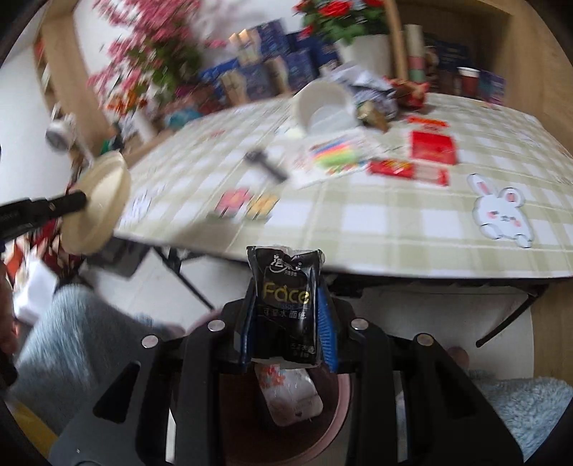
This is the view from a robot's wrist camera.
Input: Of point (386, 338) and the dark round bin seen at (332, 401), which sits deeper in the scene?
Output: the dark round bin seen at (332, 401)
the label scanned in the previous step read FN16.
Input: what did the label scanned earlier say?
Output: FN16
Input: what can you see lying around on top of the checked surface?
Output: red packets, crumpled wrappers, a white cup-like item, a dark slim object, small colorful pieces
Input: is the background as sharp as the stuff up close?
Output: no, the background is blurrier
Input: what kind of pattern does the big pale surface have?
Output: a checked grid pattern
